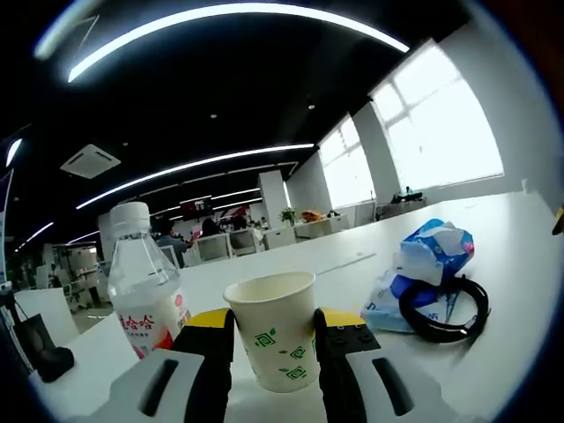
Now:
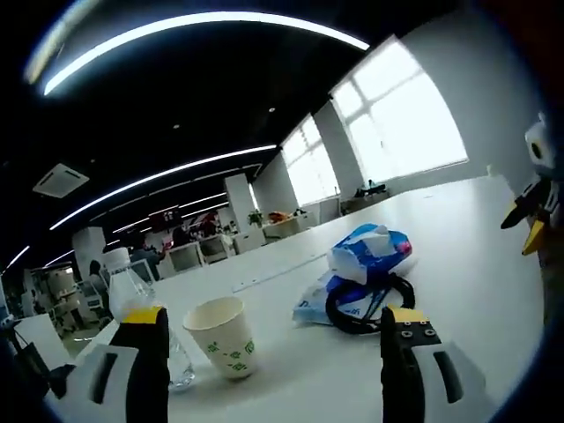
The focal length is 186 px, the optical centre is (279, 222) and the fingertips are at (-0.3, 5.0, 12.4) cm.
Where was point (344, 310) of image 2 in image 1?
[423, 313]
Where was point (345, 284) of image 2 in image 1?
[414, 284]
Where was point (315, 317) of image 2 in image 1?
[386, 323]
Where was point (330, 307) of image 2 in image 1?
[407, 309]
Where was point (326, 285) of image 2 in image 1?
[390, 286]
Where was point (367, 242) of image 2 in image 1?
[439, 238]
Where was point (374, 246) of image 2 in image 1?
[446, 243]
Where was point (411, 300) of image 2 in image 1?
[484, 307]
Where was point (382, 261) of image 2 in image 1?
[454, 260]
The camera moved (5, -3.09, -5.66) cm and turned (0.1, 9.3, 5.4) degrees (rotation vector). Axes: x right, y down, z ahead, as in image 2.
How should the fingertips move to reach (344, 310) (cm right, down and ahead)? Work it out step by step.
Match in image 1: (423, 313)
Lens distortion: too large to triangulate
Depth by eye ≈ 22.5 cm
Right of the camera ≈ 8.9 cm
Down from the camera ≈ 12.0 cm
Offset = (right, down, depth) − fingertips = (8.9, 12.0, 22.5) − (-0.3, 5.0, 12.4) = (9.2, 7.0, 10.1) cm
Between the fingers? no
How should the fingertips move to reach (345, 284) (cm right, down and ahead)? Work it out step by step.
Match in image 1: (414, 284)
Lens distortion: too large to triangulate
Depth by eye ≈ 27.3 cm
Right of the camera ≈ 10.4 cm
Down from the camera ≈ 9.8 cm
Offset = (right, down, depth) − fingertips = (10.4, 9.8, 27.3) − (-0.3, 5.0, 12.4) = (10.7, 4.8, 14.9) cm
Between the fingers? no
